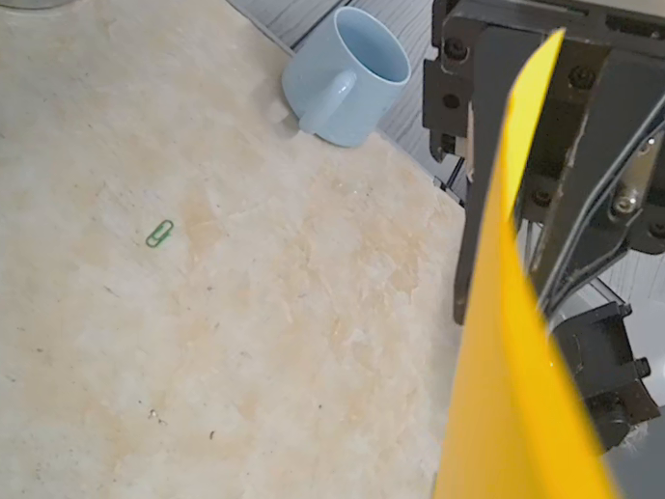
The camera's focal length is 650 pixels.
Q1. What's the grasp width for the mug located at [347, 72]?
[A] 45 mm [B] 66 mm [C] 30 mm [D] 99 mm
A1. D

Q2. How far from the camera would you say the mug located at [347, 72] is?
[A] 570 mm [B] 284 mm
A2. A

